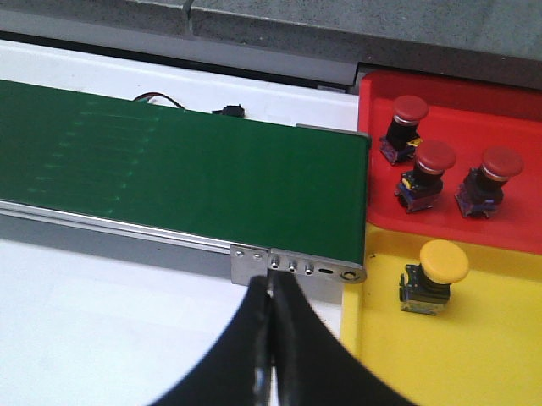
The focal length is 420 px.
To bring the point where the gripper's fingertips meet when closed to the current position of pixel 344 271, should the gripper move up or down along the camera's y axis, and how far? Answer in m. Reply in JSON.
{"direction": "down", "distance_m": 0.032}

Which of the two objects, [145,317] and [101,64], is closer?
[145,317]

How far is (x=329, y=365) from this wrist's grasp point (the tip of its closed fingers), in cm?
4.7

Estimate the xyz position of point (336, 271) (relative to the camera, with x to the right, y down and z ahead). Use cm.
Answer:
(5.6, 6.5, 34.3)

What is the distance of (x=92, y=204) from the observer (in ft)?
1.18

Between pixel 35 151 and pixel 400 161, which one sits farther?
pixel 400 161

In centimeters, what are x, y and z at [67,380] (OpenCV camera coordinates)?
(-16.2, 15.1, 33.9)

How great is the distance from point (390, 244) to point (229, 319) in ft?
0.57

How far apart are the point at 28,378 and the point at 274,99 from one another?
0.41 meters

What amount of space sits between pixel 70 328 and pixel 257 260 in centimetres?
17.4

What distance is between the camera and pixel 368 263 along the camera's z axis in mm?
415

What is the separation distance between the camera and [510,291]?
40.2cm

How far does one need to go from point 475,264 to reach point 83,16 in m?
0.56

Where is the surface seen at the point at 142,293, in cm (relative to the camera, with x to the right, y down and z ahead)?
(-11.6, 9.3, 38.8)

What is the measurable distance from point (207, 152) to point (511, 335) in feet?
1.06

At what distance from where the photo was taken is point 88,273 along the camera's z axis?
0.40m

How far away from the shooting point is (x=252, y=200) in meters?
0.37

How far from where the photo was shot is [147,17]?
21.15 inches

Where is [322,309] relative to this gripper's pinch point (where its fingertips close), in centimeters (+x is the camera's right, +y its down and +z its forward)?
(4.7, 7.5, 27.0)

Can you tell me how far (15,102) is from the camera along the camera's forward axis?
0.43 meters

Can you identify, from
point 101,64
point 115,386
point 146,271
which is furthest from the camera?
point 101,64

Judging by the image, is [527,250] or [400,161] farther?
[400,161]

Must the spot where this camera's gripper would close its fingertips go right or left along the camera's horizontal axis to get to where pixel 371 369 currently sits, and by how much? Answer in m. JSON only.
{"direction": "right", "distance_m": 0.084}

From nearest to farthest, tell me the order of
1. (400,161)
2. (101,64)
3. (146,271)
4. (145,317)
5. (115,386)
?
(115,386) < (145,317) < (146,271) < (400,161) < (101,64)

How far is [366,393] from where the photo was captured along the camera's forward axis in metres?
0.06

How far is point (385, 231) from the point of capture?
40.6cm

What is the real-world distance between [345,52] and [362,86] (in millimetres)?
49
